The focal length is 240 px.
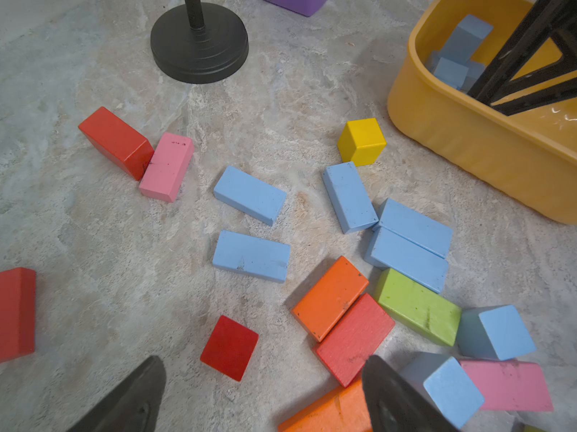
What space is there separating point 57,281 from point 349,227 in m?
0.236

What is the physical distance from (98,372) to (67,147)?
192 mm

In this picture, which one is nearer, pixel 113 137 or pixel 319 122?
pixel 113 137

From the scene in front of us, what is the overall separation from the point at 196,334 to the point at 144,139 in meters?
0.155

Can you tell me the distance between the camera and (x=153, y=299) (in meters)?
0.177

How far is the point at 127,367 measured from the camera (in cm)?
15.8

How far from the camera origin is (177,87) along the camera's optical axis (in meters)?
0.256

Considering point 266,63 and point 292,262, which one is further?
point 266,63

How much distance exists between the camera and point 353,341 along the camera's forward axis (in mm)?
173

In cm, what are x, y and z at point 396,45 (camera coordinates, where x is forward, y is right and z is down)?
(31.7, 12.9, -19.4)

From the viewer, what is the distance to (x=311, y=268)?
203 millimetres

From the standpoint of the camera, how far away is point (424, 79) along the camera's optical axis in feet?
0.684

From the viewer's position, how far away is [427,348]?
19.2 centimetres

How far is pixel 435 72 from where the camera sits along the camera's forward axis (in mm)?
258

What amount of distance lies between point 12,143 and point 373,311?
0.352 m

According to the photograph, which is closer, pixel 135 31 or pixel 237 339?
pixel 237 339

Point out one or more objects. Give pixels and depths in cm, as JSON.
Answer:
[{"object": "blue building blocks", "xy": [251, 256], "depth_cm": 18.6}, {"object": "marbled bench", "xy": [41, 187], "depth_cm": 19.7}]

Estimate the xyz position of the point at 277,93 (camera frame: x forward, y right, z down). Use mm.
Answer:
(268, -14, -124)
